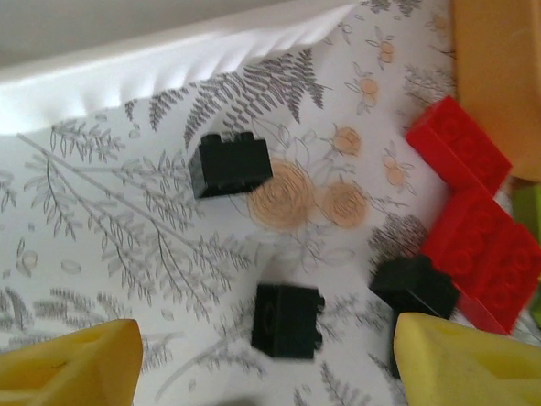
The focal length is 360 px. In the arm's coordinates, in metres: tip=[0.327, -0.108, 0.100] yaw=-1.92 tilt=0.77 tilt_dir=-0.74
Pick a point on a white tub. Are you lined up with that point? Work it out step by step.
White tub: at (148, 38)
Going straight down, the gripper lands at: (206, 317)
Gap right in the image ≈ -0.036 m
Gap up in the image ≈ 0.092 m
Image right, in the arm's axes = (cos(yaw), sin(yaw)) = (cos(-1.92), sin(-1.92)) = (-0.342, -0.940)
Image up, in the arm's axes = (-sin(yaw), cos(yaw)) = (0.940, -0.342)
Move = gap right * image right + gap up * image up = -0.036 * (-0.342, -0.940) + 0.092 * (0.940, -0.342) = (0.099, 0.002) m
Target = tip + move = (0.327, -0.108) + (0.099, 0.002) = (0.426, -0.106) m
Length of the move = sqrt(0.099^2 + 0.002^2) = 0.099 m
Lined up (within 0.02 m)? 0.099 >= 0.02, so no
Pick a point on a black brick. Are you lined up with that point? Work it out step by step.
Black brick: at (287, 322)
Going straight down, the gripper lands at: (206, 317)
Gap right in the image ≈ 0.029 m
Gap up in the image ≈ -0.001 m
Image right, in the arm's axes = (cos(yaw), sin(yaw)) = (cos(-1.92), sin(-1.92)) = (-0.342, -0.940)
Image up, in the arm's axes = (-sin(yaw), cos(yaw)) = (0.940, -0.342)
Move = gap right * image right + gap up * image up = 0.029 * (-0.342, -0.940) + (-0.001) * (0.940, -0.342) = (-0.011, -0.027) m
Target = tip + move = (0.327, -0.108) + (-0.011, -0.027) = (0.316, -0.135) m
Length of the move = sqrt((-0.011)^2 + (-0.027)^2) = 0.029 m
Lined up (within 0.02 m)? 0.029 >= 0.02, so no
